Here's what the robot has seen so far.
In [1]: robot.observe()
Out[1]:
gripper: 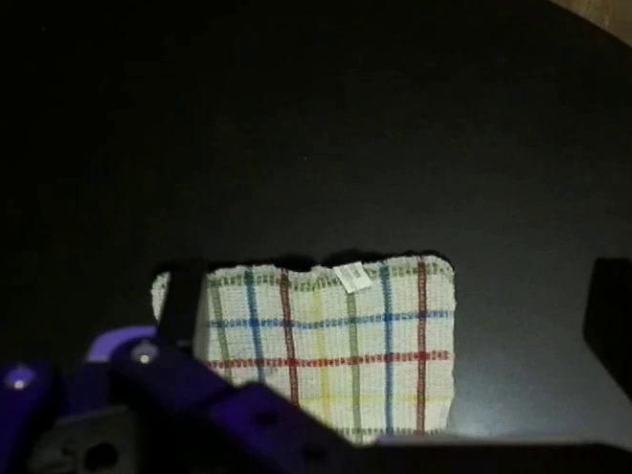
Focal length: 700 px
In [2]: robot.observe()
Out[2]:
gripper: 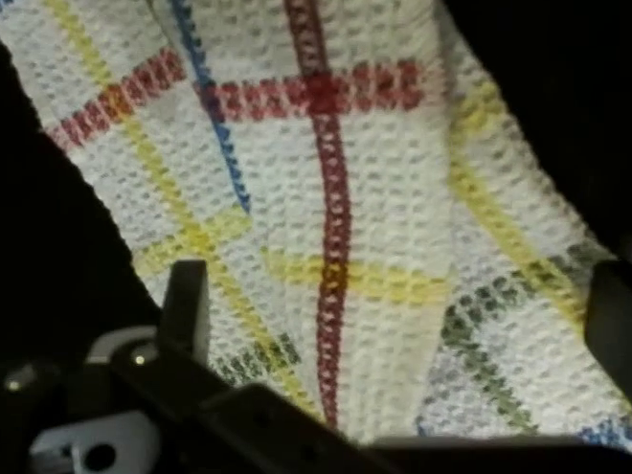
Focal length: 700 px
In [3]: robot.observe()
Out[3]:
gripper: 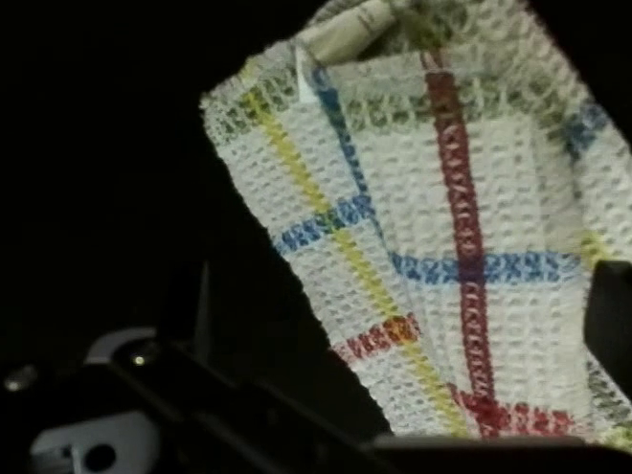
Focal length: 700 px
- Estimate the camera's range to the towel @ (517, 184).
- Its depth is about 0.192 metres.
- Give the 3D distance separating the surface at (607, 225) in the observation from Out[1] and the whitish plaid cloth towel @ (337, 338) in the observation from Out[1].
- About 0.238 metres.
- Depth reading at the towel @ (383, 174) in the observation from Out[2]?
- I'd estimate 0.170 metres.
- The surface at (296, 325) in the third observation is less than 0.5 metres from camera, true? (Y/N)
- Y
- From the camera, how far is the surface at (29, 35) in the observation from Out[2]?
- Around 0.199 metres.
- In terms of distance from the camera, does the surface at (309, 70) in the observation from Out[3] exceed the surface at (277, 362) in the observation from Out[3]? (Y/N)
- N
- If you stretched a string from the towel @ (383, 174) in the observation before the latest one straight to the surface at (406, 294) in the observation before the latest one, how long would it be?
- roughly 0.032 metres
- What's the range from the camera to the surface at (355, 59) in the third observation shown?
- Close to 0.203 metres.
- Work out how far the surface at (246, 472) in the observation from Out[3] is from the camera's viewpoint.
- Approximately 0.085 metres.
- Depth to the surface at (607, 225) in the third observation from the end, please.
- Its depth is about 0.574 metres.
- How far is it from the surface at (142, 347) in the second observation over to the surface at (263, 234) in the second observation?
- Looks like 0.080 metres.
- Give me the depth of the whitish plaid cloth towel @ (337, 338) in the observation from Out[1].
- Depth: 0.616 metres.
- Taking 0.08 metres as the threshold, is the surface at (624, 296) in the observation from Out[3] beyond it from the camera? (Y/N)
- Y
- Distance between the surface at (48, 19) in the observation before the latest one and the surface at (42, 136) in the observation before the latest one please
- It's about 0.042 metres.
